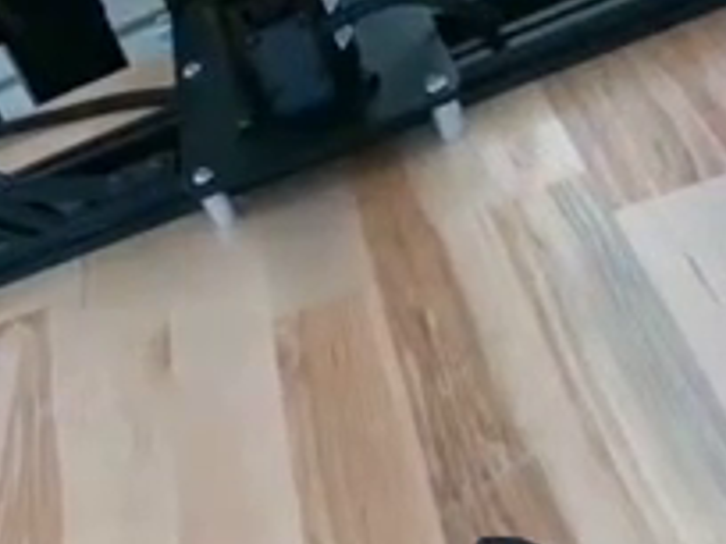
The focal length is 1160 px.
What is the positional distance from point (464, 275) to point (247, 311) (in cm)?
8.8

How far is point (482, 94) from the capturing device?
0.537 m

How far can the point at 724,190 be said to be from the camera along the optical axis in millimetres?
447

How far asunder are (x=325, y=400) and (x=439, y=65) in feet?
0.564

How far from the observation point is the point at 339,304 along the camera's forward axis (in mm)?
463

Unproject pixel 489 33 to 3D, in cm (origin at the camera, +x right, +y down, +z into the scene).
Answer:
(5.0, -10.2, 53.6)

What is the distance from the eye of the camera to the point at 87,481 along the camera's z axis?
1.398ft

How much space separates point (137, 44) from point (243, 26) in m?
0.300

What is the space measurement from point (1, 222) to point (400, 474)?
0.829 feet

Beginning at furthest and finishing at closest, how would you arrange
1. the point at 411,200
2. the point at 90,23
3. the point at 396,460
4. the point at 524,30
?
the point at 90,23 → the point at 524,30 → the point at 411,200 → the point at 396,460

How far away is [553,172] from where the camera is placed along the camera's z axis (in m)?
0.485

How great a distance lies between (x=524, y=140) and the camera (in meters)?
0.508

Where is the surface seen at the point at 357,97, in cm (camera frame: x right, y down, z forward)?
(-0.6, -7.5, 52.6)

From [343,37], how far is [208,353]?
15.9 centimetres

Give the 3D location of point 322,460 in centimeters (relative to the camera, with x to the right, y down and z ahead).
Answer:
(-1.5, 6.5, 40.1)

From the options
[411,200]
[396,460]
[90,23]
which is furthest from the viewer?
[90,23]

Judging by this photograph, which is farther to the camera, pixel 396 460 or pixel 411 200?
pixel 411 200

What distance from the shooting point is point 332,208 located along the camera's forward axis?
513 millimetres

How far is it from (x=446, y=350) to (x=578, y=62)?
0.172 m

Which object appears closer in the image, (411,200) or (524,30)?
(411,200)

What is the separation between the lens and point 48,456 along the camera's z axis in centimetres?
44.3

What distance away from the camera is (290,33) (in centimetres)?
51.0
